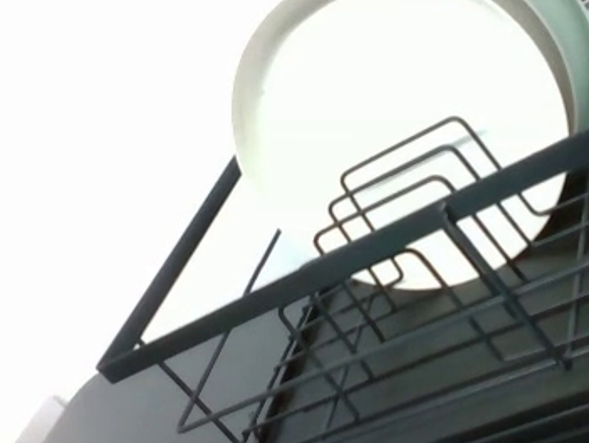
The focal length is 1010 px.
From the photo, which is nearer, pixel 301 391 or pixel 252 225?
pixel 301 391

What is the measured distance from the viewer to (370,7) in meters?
0.532

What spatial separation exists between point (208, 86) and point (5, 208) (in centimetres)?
23.3

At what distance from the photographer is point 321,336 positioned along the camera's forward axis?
64.8 centimetres

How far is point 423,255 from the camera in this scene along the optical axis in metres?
0.585

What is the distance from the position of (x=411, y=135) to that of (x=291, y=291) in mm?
146

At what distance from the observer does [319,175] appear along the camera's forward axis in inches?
23.37

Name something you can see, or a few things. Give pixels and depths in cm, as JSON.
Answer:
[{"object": "white wall", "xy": [7, 130], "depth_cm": 84.2}]

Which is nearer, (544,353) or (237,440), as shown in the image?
(544,353)

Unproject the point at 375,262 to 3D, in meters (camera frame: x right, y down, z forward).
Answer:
(0.035, 0.018, 0.441)

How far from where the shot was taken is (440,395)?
1.660 ft

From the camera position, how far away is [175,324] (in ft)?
2.993

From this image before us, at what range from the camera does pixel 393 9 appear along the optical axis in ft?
1.734

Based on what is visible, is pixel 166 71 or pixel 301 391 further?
pixel 166 71

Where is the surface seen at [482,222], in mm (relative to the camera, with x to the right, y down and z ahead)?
(98, 0, 528)

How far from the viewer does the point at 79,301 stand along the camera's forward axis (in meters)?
0.933

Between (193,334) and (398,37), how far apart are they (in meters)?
0.187

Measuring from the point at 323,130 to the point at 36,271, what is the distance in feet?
1.426
